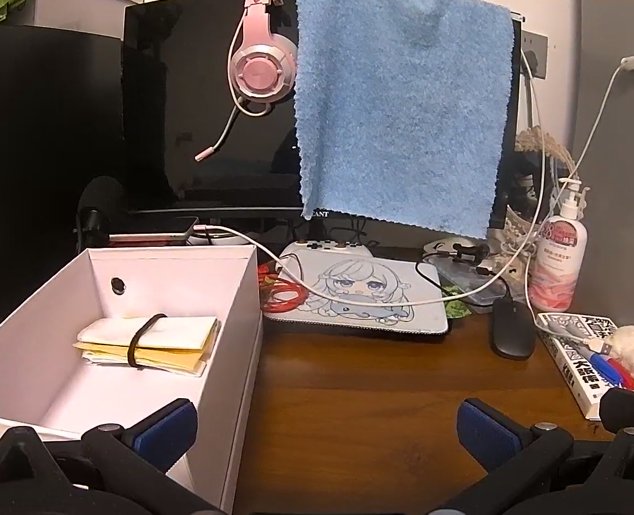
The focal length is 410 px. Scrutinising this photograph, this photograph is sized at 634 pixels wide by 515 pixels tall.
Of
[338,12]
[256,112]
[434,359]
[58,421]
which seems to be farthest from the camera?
[256,112]

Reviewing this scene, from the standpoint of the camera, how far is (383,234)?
70.3 centimetres

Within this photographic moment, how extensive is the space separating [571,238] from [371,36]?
38.1 centimetres

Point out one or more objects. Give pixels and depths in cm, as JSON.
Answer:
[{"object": "desk", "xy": [357, 407], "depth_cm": 35.4}]

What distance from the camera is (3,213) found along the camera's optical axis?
1.165 feet

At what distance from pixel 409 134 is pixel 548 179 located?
9.38 inches

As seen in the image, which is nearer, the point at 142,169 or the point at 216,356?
the point at 216,356

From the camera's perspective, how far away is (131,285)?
438 mm

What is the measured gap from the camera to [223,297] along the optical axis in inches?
17.29

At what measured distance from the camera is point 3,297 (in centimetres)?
35.9

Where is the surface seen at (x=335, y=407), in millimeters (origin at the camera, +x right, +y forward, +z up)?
(16, 354, -136)

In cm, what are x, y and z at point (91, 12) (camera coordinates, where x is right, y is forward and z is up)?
(-33.7, 46.0, 38.0)

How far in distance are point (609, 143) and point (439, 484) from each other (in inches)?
21.09

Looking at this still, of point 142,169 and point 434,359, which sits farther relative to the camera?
point 142,169

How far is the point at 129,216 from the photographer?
57.1cm

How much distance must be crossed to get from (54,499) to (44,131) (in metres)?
0.506

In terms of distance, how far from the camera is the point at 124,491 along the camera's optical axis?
0.064m

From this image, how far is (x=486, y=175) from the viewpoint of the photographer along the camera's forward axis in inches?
22.37
